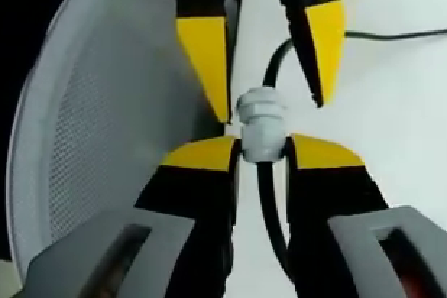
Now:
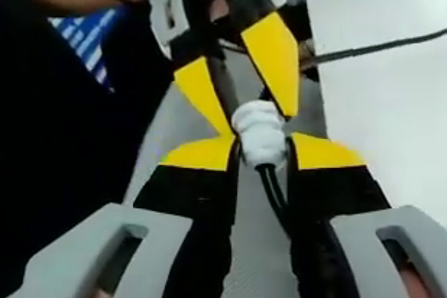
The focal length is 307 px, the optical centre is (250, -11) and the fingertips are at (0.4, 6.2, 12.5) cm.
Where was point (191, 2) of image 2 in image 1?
out of view
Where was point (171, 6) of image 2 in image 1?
out of view
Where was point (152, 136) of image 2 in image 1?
[65, 22]
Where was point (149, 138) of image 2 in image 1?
[61, 22]
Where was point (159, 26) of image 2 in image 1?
out of view
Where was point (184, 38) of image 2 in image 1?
out of view
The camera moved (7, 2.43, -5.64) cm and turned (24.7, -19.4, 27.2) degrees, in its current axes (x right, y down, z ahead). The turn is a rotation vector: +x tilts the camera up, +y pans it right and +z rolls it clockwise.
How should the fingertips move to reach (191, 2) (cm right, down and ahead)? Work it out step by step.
In image 1: out of view, so can't triangulate
Depth by eye ≈ 19.0 cm
Right of the camera = (x - centre x) * depth / focal length = (191 - 250) * 19.0 / 307 = -3.7 cm
Down from the camera = (y - centre y) * depth / focal length = (2 - (-11)) * 19.0 / 307 = 0.8 cm
Offset = (right, down, depth) - fingertips = (-3.7, 0.8, 19.0) - (0.4, 6.2, 12.5) = (-4.1, -5.4, 6.5) cm
Between the fingers? no
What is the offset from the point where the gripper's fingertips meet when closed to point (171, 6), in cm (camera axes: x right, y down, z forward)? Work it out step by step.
In image 1: out of view, so can't triangulate
Depth by eye ≈ 18.0 cm
Right of the camera = (x - centre x) * depth / focal length = (171 - 250) * 18.0 / 307 = -4.6 cm
Down from the camera = (y - centre y) * depth / focal length = (6 - (-11)) * 18.0 / 307 = 1.0 cm
Offset = (right, down, depth) - fingertips = (-4.6, 1.0, 18.0) - (0.4, 6.2, 12.5) = (-5.0, -5.2, 5.5) cm
Between the fingers? no
